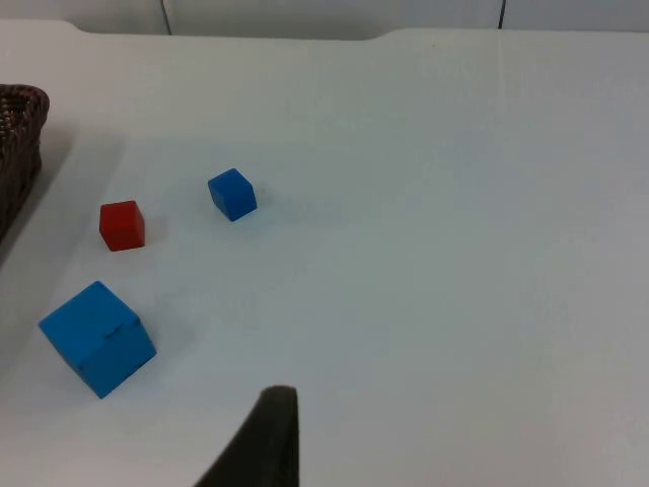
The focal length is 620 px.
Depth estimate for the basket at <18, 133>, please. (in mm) Approx. 511 millimetres
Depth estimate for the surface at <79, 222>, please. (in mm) Approx. 551 millimetres
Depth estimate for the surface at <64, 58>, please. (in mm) Approx. 728 millimetres
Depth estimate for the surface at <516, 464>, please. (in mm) Approx. 388 millimetres
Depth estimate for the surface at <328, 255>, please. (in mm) Approx. 510 millimetres
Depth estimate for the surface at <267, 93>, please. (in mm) Approx. 663 millimetres
